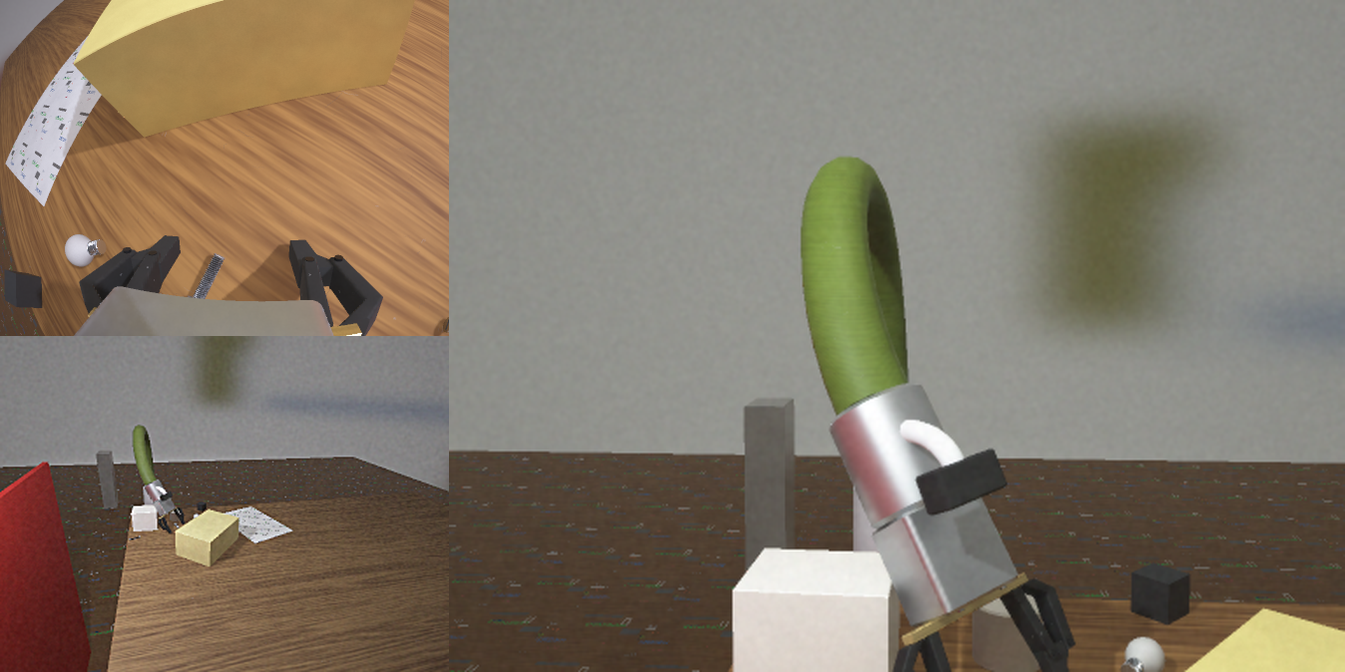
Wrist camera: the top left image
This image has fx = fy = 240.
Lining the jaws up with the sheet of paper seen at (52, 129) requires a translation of 26.5 cm left and 8.8 cm up.
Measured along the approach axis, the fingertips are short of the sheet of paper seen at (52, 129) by 11.8 cm.
